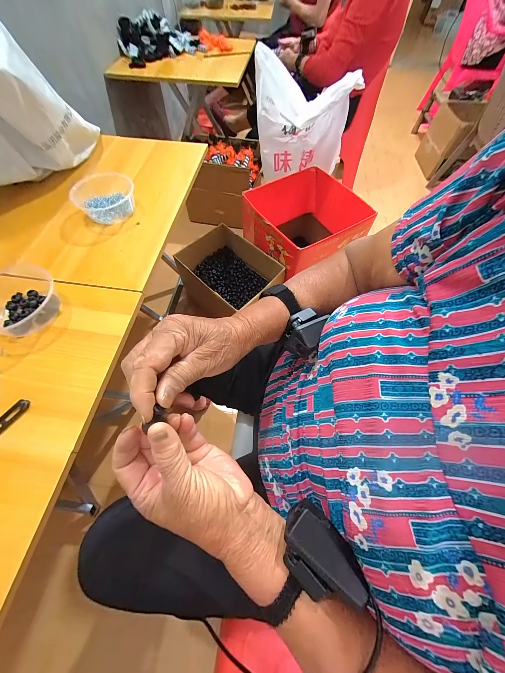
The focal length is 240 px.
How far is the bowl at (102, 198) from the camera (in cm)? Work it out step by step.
Edge pixels: (69, 198), (134, 198)
Real size ≈ 15.7 cm
Apparent size = 134 - 69 = 65 px
Distance from the camera = focal length * real size / apparent size = 240 * 15.7 / 65 = 58.0 cm
